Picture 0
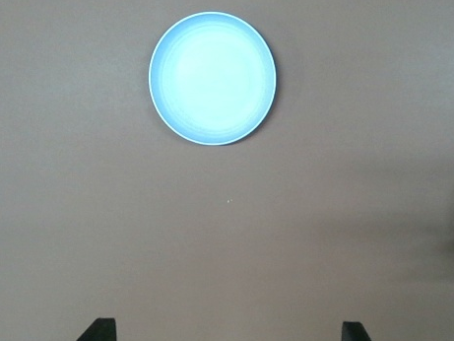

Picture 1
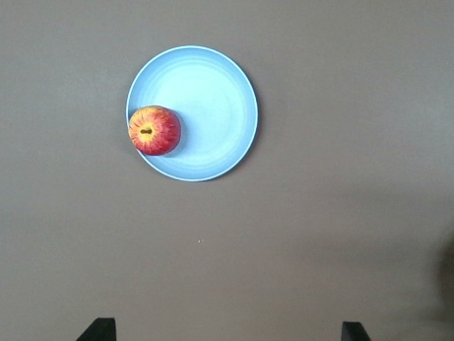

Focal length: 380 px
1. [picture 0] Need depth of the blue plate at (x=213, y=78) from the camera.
Roughly 62.0 centimeters.
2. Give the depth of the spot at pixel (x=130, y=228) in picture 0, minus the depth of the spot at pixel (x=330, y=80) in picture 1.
10.7 centimeters.
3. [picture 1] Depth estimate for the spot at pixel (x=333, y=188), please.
Roughly 58.9 centimeters.
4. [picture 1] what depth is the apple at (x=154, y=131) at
Roughly 55.8 centimeters.
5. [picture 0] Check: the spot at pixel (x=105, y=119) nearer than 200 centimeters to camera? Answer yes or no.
Yes.
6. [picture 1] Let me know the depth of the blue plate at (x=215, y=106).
Roughly 59.3 centimeters.
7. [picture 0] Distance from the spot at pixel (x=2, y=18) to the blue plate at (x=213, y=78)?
Roughly 35.6 centimeters.
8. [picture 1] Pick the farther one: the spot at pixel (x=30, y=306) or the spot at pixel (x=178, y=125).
The spot at pixel (x=30, y=306).
